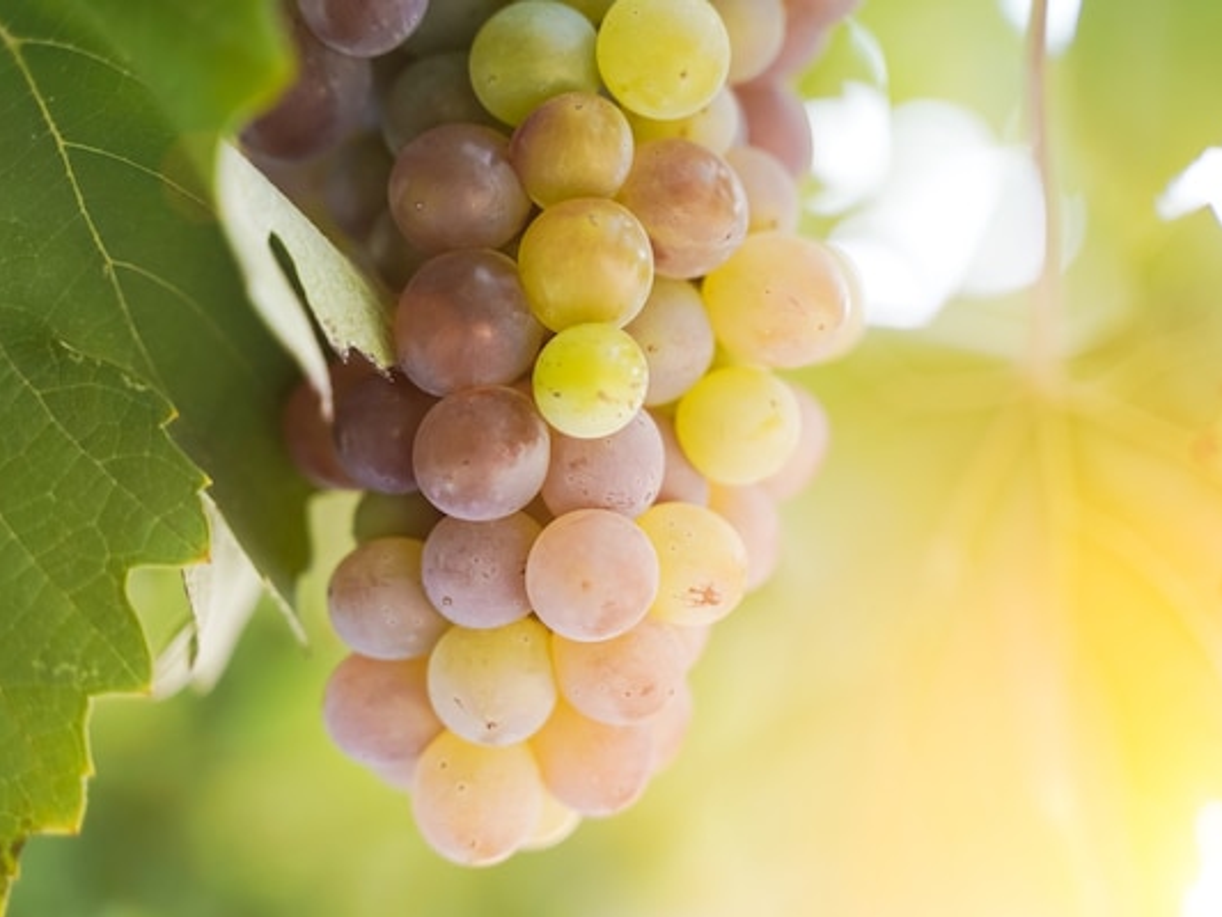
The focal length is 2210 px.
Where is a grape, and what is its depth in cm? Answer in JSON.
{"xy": [466, 322], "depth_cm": 24.2}
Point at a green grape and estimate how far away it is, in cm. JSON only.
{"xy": [585, 264], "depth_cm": 24.2}
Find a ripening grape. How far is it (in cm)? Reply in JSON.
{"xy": [780, 301], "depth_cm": 26.4}
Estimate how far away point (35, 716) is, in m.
0.253
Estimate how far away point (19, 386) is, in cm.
24.9
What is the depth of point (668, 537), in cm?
25.9
